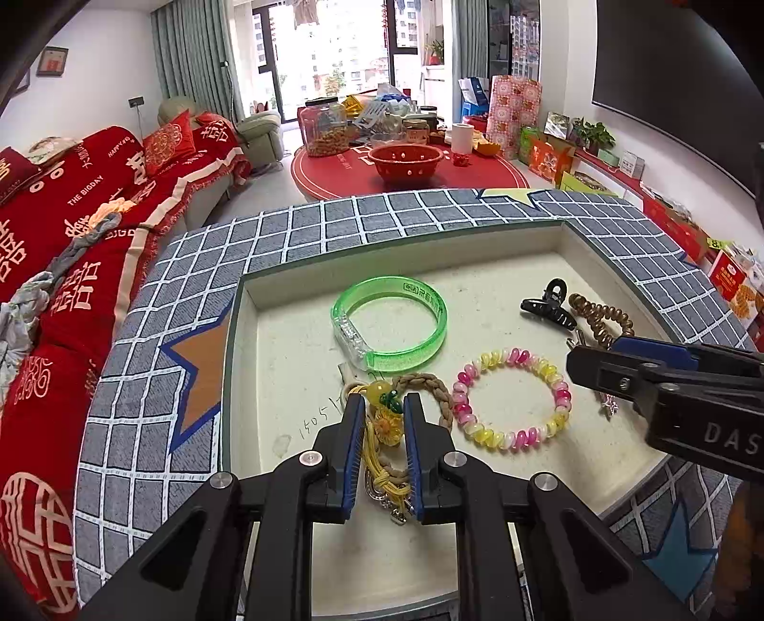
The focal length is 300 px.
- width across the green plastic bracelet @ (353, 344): 7.1 cm
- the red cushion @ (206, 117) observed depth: 158.2 cm
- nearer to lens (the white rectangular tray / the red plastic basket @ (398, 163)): the white rectangular tray
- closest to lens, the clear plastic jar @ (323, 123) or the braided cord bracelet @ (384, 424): the braided cord bracelet
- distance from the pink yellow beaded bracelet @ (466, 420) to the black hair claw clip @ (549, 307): 10.3 cm
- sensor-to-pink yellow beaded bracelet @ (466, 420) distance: 14.4 cm
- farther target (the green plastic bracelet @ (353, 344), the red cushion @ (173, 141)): the red cushion
